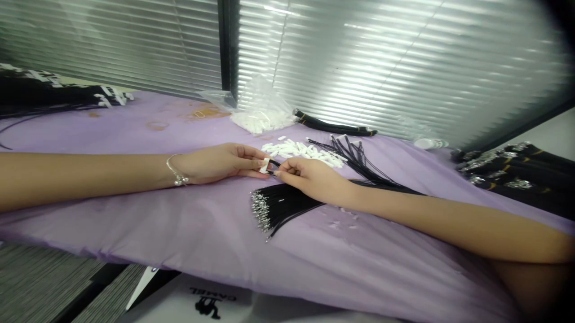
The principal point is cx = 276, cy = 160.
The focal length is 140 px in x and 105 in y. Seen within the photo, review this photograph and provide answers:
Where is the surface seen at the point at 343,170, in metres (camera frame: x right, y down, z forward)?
(0.139, 0.027, 0.294)

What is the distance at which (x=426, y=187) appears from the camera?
0.280m

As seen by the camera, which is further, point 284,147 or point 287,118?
point 287,118

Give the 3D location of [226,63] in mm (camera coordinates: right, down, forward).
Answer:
(-168, -435, 476)

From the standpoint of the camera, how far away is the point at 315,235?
0.161m

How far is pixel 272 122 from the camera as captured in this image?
1.453ft

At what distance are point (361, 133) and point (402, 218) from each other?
461mm

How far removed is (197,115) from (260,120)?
0.199 meters

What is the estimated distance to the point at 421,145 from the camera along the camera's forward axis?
0.498m

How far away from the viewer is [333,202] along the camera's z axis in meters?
0.174

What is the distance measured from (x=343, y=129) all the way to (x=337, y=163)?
28.9 centimetres

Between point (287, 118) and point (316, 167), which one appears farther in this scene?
point (287, 118)

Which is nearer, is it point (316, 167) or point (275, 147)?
point (316, 167)

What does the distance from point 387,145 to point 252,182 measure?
0.500m

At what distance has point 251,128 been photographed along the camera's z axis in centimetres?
40.1

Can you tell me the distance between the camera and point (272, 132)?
0.407 m

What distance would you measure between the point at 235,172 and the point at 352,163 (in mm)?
260

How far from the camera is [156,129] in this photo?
0.312 meters

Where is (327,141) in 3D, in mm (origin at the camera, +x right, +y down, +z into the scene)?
(152, -78, 423)

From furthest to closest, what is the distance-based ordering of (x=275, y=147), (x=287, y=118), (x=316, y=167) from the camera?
(x=287, y=118) > (x=275, y=147) > (x=316, y=167)

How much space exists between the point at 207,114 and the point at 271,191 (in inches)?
16.82

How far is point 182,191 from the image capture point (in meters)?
0.181

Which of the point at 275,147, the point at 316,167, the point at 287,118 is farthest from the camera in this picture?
the point at 287,118
